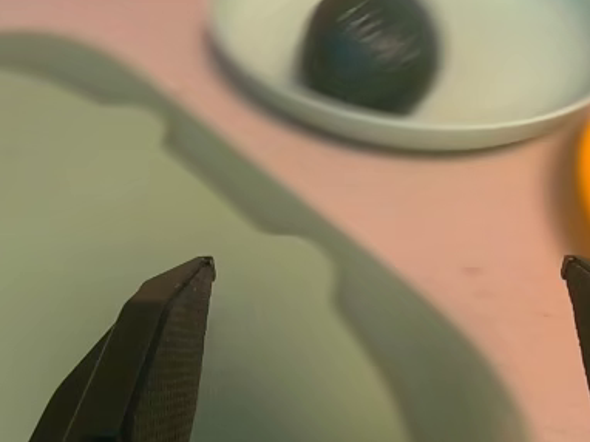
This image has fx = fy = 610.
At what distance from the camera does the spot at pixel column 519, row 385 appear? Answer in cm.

About 17.0 cm.

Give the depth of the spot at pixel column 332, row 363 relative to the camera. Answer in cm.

The camera is 17.4 cm from the spot at pixel column 332, row 363.

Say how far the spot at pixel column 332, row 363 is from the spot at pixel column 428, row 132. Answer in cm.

Straight line: 9.7 cm.

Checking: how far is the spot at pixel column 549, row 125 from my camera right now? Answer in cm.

About 23.4 cm from the camera.

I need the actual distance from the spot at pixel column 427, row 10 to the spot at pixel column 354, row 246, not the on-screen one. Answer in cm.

Somewhere around 9.8 cm.

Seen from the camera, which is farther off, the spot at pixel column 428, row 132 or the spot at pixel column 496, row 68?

The spot at pixel column 496, row 68 is the more distant one.

